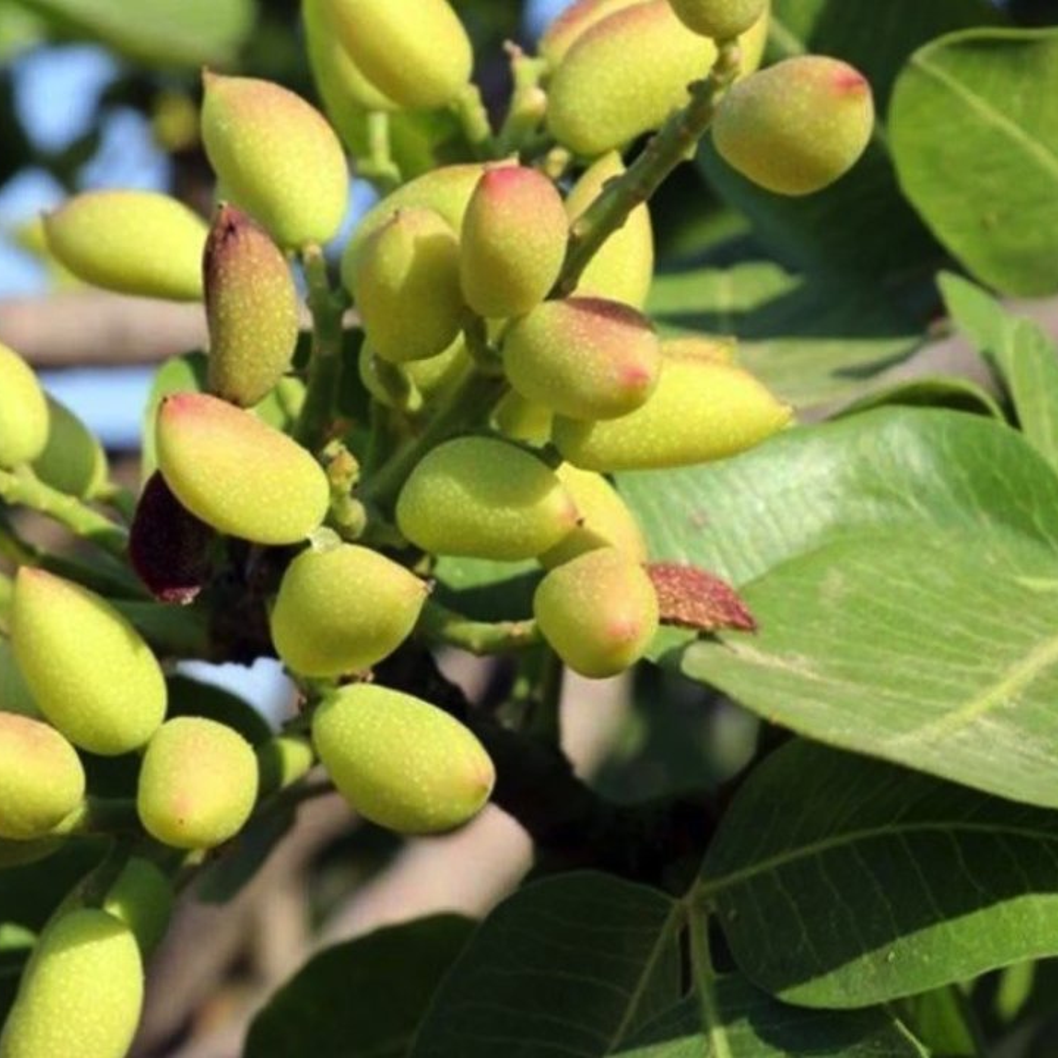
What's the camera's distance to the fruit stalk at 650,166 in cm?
37.4 centimetres
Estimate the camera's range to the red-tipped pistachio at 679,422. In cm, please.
38.4 centimetres
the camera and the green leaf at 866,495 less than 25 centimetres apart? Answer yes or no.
no
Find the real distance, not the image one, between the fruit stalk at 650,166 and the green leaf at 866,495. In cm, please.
8.1 centimetres
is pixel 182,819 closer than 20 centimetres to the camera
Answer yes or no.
no
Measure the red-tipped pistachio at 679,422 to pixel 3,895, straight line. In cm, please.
12.7 centimetres
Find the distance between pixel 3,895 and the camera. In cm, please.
47.4 centimetres
